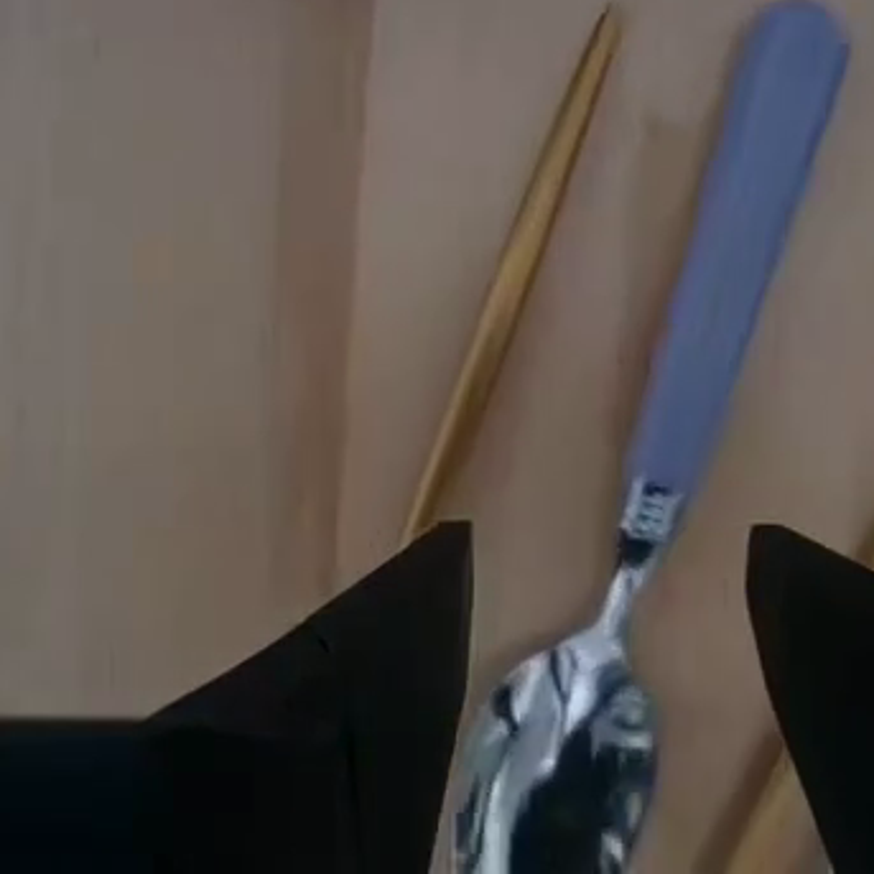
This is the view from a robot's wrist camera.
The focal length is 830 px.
[request] Reading the objects left to right like words in a sentence, does the silver spoon seen at (566, 737) come after or before the lavender handle seen at (737, 238)?
A: before
B: after
[reply] A
[request] Does moving the silver spoon seen at (566, 737) rightward, as the camera sees it, eat into the gap between it and the lavender handle seen at (737, 238)?
A: no
B: yes
[reply] B
[request] Suppose the picture is drawn on a screen starting at its top row. Which shows up first, the lavender handle seen at (737, 238) or the silver spoon seen at (566, 737)?
A: the silver spoon
B: the lavender handle
[reply] B
